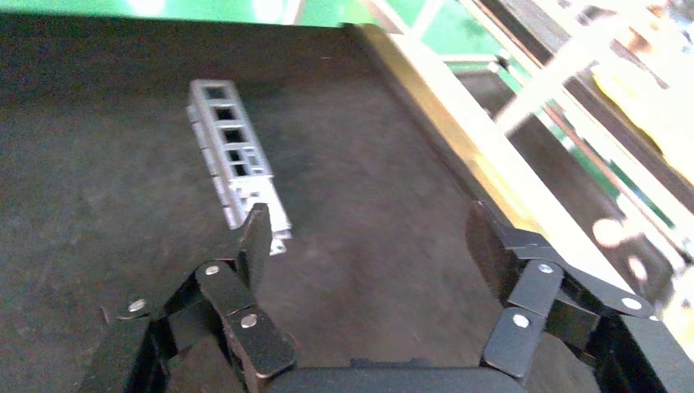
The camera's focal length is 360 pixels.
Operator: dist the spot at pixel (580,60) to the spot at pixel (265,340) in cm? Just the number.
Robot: 60
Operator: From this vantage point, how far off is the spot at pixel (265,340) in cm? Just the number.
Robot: 8
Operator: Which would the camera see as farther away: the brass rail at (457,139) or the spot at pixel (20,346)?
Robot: brass rail at (457,139)
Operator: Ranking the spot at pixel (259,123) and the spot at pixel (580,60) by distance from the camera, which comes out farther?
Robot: spot at pixel (580,60)
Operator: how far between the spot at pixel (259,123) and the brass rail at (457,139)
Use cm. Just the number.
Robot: 22
